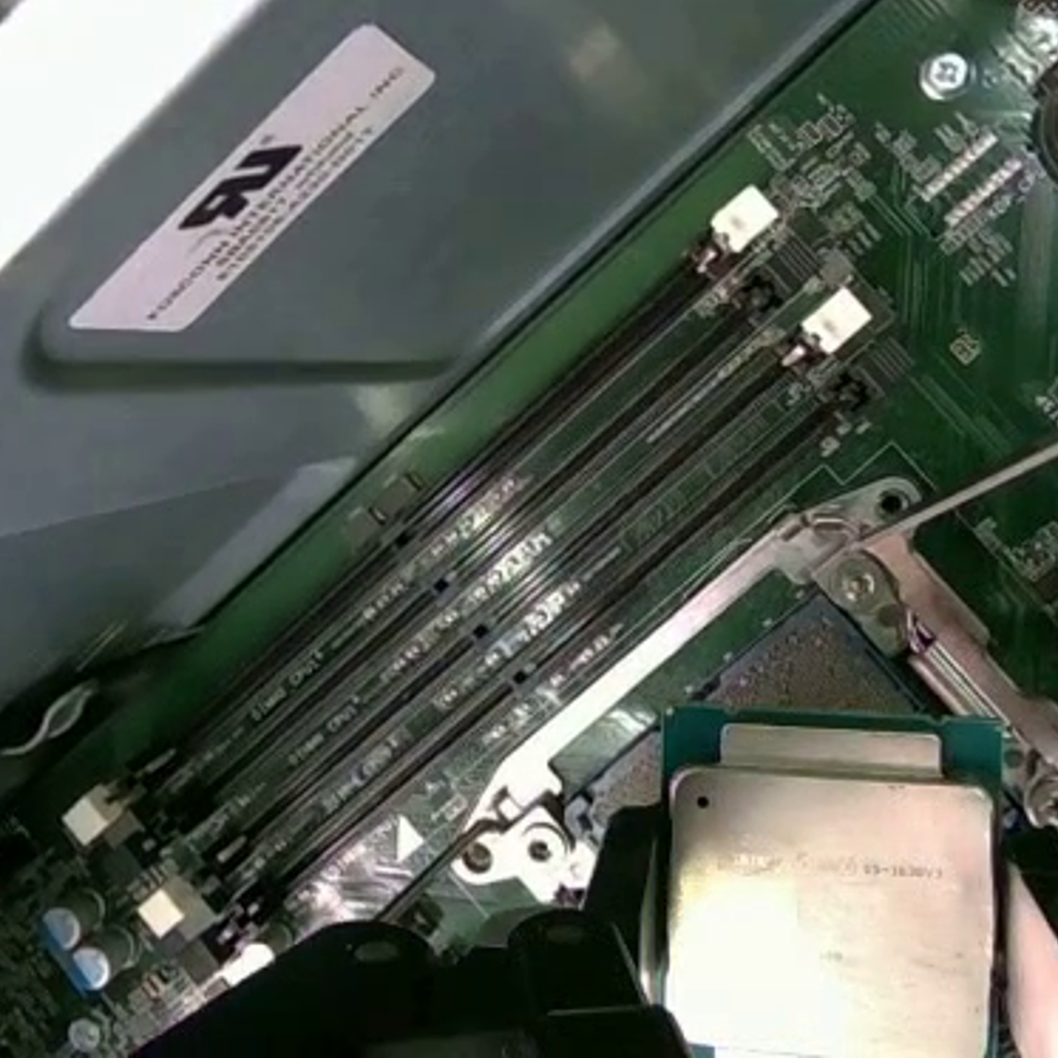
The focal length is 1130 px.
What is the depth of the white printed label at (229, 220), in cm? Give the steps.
True size ≈ 3.0 cm
Endpoints: (119, 331), (402, 48)
Apparent size = √((402 − 119)² + (331 − 48)²) = 400 px
Distance = focal length × true size ÷ apparent size = 1130 × 3.0 ÷ 400 = 8.5 cm
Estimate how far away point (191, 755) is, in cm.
20.3
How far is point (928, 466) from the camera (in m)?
0.182
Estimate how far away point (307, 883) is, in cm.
20.1
